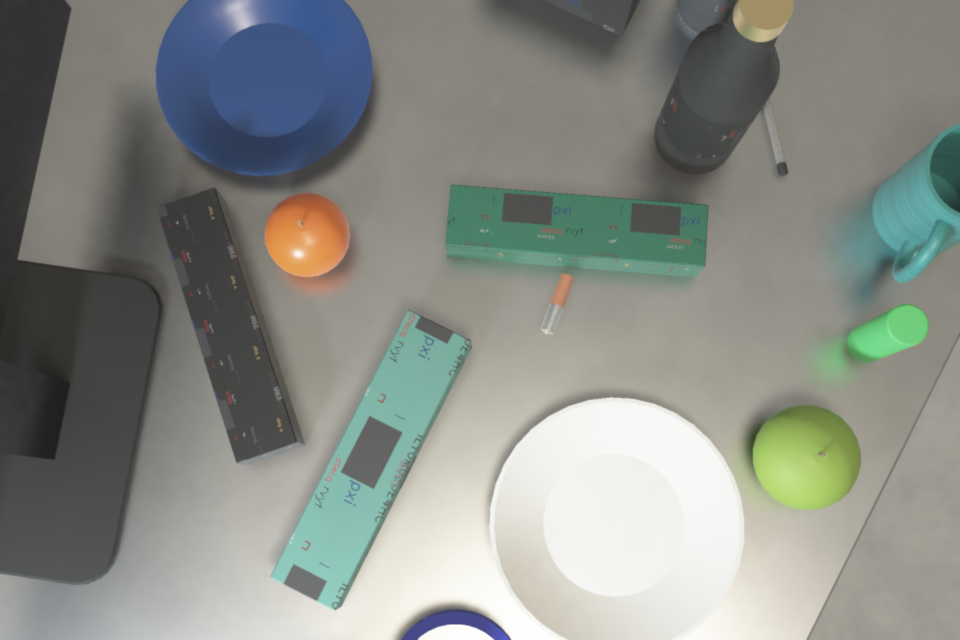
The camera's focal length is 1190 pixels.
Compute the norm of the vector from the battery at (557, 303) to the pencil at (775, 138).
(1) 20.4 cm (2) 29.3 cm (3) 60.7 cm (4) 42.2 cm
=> (1)
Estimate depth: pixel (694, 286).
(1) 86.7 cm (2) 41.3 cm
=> (1)
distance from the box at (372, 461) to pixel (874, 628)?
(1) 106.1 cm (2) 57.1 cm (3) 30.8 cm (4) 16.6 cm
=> (1)
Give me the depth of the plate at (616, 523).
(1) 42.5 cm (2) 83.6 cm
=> (2)
